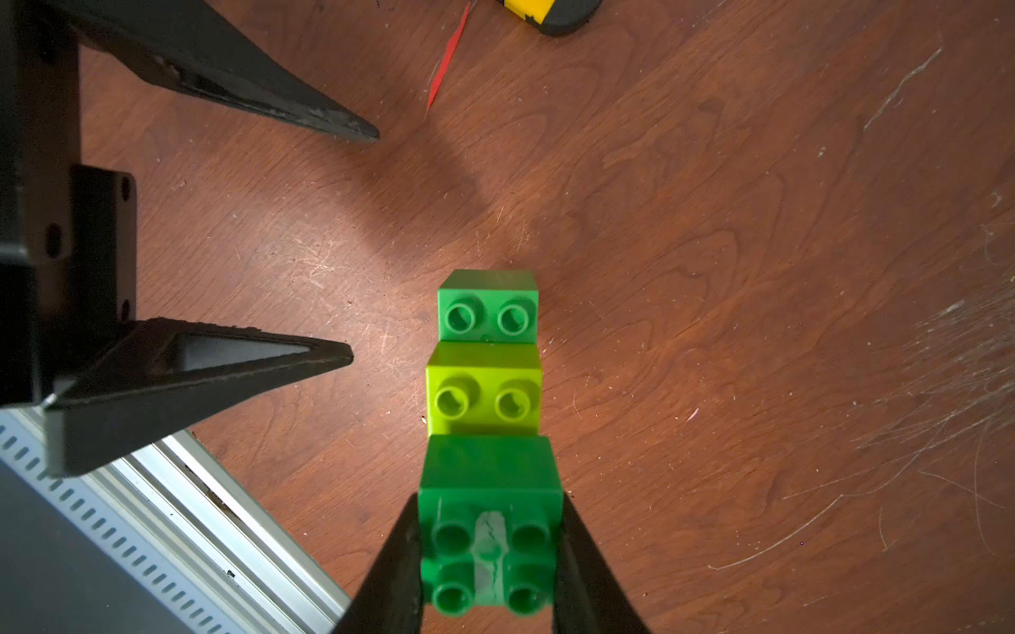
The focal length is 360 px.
| the green brick near (491,492) measured width | 1.2 inches. |
| the lime oblong brick near (484,379) measured width | 1.2 inches. |
| the green brick near (491,492) distance from lens | 3.1 inches. |
| lens-to-lime oblong brick near (484,379) distance | 3.7 inches. |
